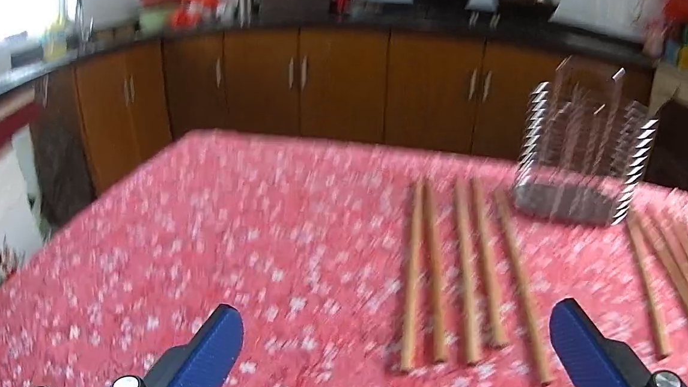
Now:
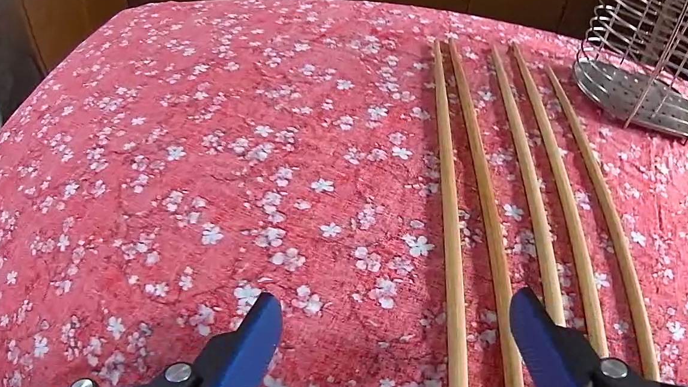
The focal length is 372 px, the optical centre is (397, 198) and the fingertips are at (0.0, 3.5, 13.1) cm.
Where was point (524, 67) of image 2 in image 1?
[478, 190]
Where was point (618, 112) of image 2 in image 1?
[544, 213]
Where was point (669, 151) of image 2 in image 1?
[588, 234]
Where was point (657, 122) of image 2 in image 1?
[575, 216]
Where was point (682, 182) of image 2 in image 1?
[594, 253]
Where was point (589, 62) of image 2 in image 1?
[521, 182]
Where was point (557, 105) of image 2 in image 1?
[498, 213]
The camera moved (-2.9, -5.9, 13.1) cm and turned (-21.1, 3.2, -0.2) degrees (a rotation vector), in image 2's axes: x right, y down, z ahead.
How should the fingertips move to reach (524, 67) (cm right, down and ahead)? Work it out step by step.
Match in image 1: (478, 190)
Lens distortion: too large to triangulate
Depth: about 26.9 cm
Right of the camera: about 10.0 cm
Down from the camera: about -10.4 cm
Offset = (right, down, depth) - fingertips = (10.0, -10.4, 26.9) - (0.0, 3.5, 13.1) = (10.0, -13.9, 13.8) cm
Between the fingers? no
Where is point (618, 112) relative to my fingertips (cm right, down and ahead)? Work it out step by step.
Match in image 1: (544, 213)
Lens distortion: too large to triangulate
Depth: about 24.0 cm
Right of the camera: about 16.8 cm
Down from the camera: about -6.6 cm
Offset = (right, down, depth) - fingertips = (16.8, -6.6, 24.0) - (0.0, 3.5, 13.1) = (16.8, -10.1, 10.9) cm
Between the fingers? no
